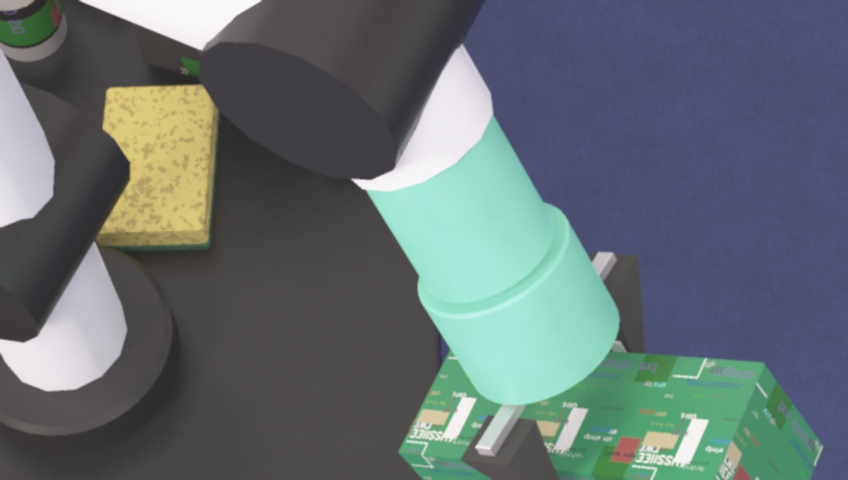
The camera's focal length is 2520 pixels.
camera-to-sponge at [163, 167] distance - 1.56 metres
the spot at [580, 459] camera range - 1.23 metres
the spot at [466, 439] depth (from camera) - 1.28 metres
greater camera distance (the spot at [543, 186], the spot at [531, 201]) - the spot at [543, 186]
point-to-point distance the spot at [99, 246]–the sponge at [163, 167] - 0.07 metres
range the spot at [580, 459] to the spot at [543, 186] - 1.14 metres
